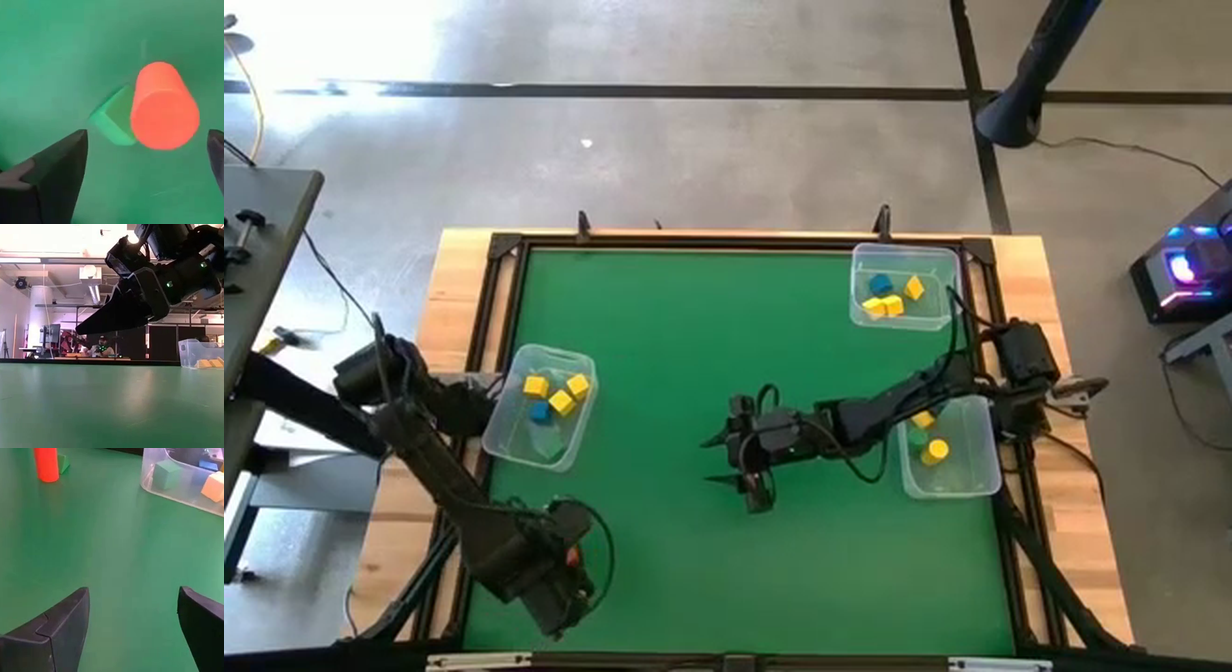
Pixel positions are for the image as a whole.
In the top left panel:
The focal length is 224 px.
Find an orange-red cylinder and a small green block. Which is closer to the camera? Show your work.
Orange-red cylinder: pixel (164, 105), depth ≈ 10.2 cm
Small green block: pixel (113, 116), depth ≈ 16.3 cm
Compare the depths: 10.2 < 16.3
Closer: orange-red cylinder
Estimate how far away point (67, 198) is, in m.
0.081
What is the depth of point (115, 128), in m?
0.167
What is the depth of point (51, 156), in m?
0.074
